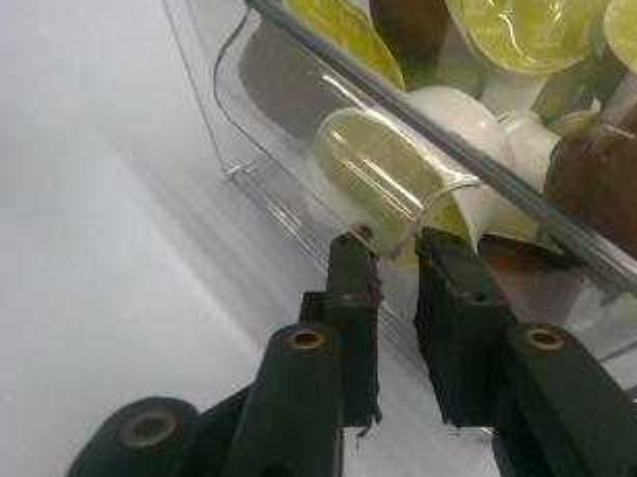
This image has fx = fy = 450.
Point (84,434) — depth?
about 15.8 cm
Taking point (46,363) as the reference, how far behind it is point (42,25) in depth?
about 10.1 cm
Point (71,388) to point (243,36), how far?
about 13.6 cm
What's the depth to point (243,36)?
about 10.7 cm
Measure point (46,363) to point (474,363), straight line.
about 16.0 cm
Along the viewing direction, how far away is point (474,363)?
about 7.4 cm
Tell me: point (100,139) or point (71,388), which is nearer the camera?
point (71,388)
